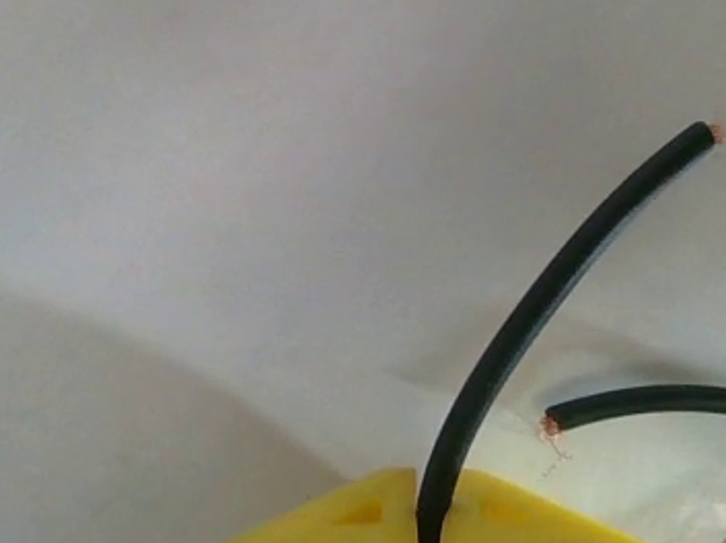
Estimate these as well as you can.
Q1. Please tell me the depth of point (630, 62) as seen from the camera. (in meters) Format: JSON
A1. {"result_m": 0.099}

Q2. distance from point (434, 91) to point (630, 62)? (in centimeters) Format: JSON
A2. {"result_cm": 2.6}

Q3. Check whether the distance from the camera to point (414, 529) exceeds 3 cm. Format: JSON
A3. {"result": true}

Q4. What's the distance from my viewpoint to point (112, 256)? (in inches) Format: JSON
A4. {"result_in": 3.8}

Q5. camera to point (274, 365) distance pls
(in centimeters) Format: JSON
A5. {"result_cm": 9.8}

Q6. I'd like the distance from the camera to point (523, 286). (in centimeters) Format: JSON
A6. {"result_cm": 9.9}

